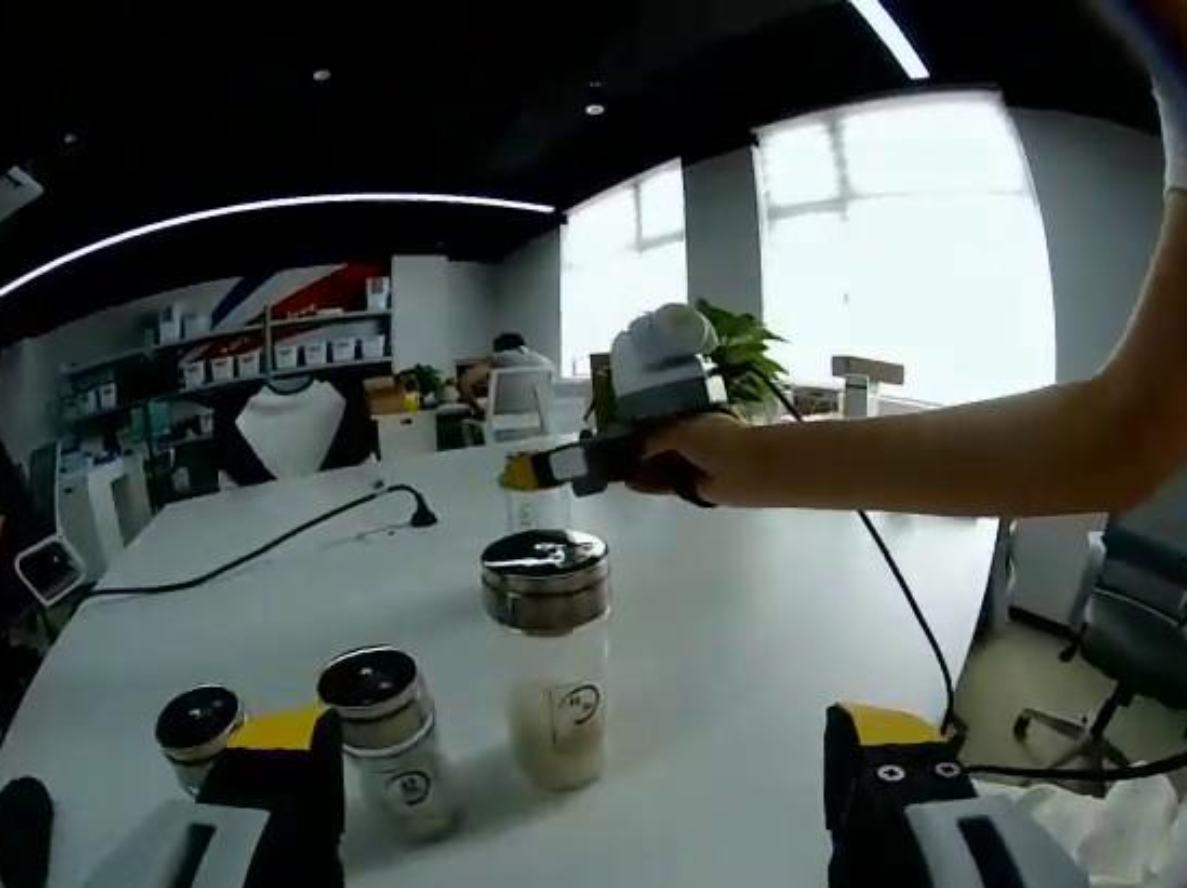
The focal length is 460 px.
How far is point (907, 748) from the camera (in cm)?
7.0
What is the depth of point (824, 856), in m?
0.139
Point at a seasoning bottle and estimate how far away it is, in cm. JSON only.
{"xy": [545, 577], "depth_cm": 16.4}
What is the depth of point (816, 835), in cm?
15.3
